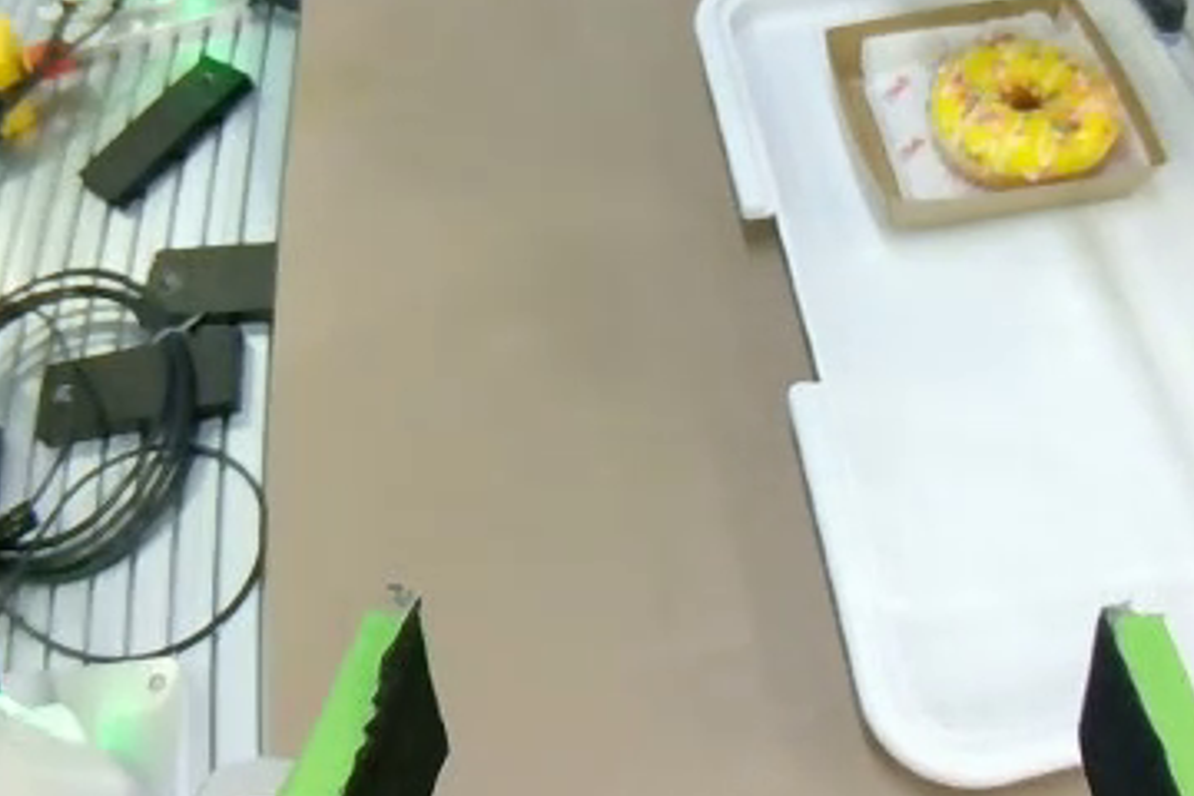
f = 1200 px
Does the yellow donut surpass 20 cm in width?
No

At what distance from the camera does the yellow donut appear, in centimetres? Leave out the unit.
58.5

